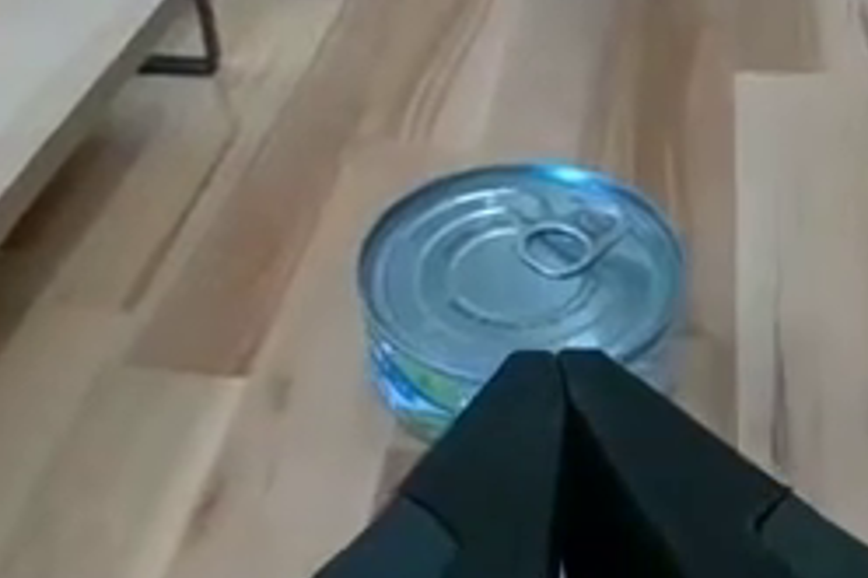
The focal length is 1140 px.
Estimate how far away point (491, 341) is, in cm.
27.7
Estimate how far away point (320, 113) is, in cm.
42.1
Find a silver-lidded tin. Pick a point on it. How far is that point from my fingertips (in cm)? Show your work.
Where the fingertips would meet: at (567, 409), depth: about 11.0 cm
Silver-lidded tin: at (519, 253), depth: about 29.8 cm
Ahead = object depth - fingertip depth = 29.8 - 11.0 = 18.8 cm
Right of the fingertips: about 0.5 cm
Down from the fingertips: about -0.8 cm
Distance = sqrt(ahead^2 + right^2 + down^2) = sqrt(18.8^2 + 0.5^2 + (-0.8)^2) = 18.8 cm
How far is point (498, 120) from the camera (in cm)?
41.1
